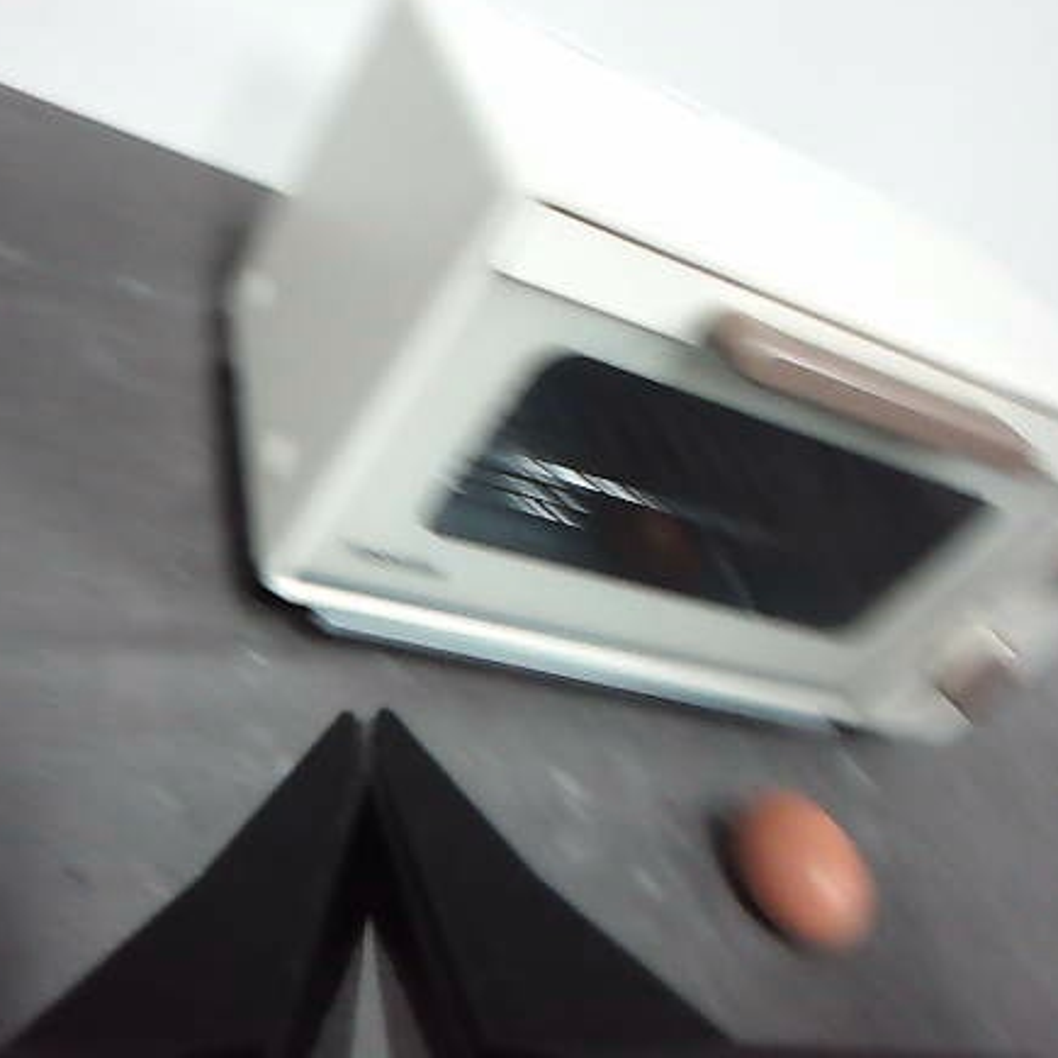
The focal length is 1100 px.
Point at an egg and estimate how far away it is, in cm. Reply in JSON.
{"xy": [801, 869], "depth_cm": 42.6}
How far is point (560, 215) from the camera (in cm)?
31.9
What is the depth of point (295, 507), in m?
0.389
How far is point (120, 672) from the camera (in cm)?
37.9
